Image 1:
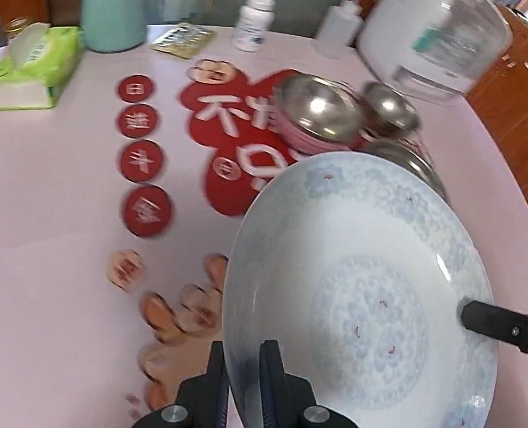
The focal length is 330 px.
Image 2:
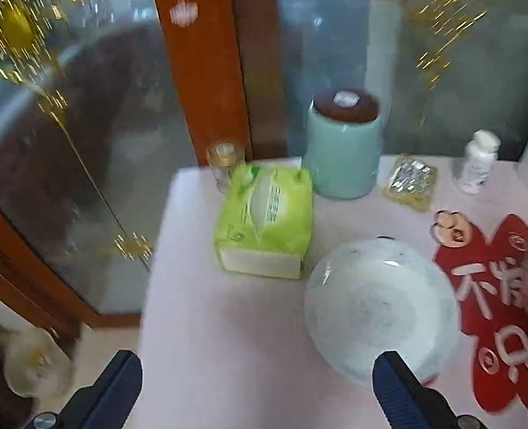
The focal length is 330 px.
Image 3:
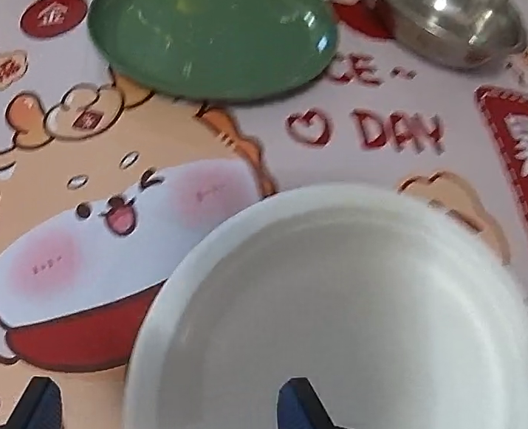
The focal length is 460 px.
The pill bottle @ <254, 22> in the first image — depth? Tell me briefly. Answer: 19.1 inches or so.
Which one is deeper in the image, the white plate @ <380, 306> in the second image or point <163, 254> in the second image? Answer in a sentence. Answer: Point <163, 254> in the second image is the more distant one.
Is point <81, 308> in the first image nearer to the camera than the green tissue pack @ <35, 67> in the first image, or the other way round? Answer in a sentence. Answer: The closer one is point <81, 308> in the first image.
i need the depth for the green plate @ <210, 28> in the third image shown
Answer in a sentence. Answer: The green plate @ <210, 28> in the third image shown sits about 12.4 inches away.
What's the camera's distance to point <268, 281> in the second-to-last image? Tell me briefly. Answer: Around 15.1 inches.
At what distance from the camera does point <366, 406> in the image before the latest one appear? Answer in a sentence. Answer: The camera is 11.0 inches from point <366, 406> in the image before the latest one.
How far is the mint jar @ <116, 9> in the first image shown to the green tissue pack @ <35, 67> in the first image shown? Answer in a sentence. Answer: The distance is about 5.9 inches.
